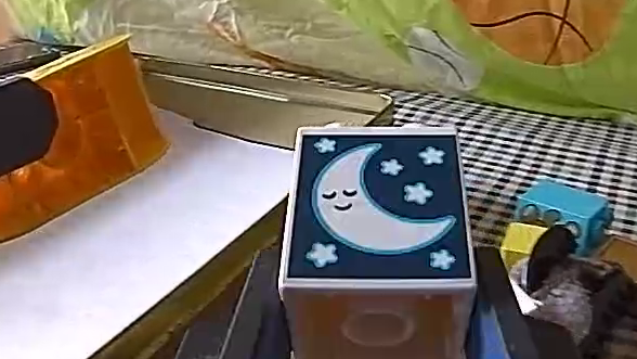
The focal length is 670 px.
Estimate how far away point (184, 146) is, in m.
0.403
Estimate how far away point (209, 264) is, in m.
0.196
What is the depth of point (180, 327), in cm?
17.8
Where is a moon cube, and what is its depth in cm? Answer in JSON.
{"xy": [374, 245], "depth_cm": 10.5}
